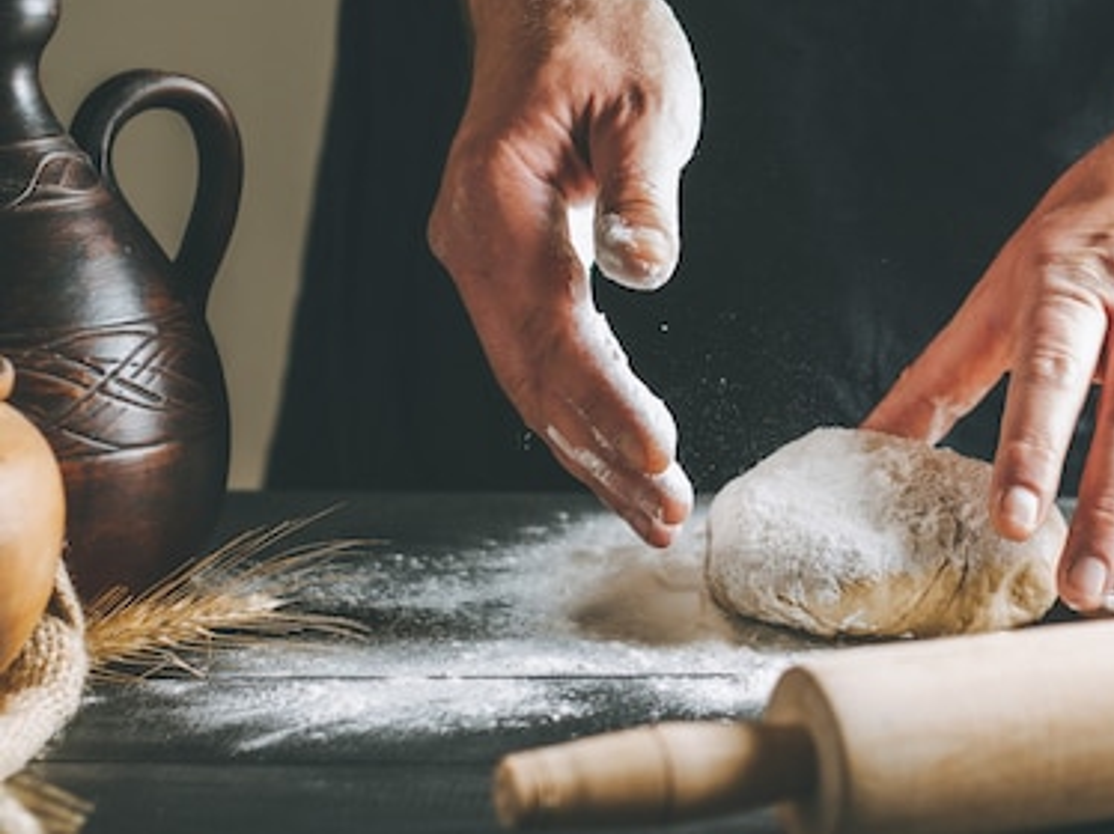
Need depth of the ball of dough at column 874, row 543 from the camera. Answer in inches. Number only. 42
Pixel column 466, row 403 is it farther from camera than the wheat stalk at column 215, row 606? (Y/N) Y
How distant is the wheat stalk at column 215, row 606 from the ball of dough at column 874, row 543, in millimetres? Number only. 226
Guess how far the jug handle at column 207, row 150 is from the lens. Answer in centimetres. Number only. 111
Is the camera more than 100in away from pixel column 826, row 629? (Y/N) N
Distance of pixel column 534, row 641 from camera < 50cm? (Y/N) N
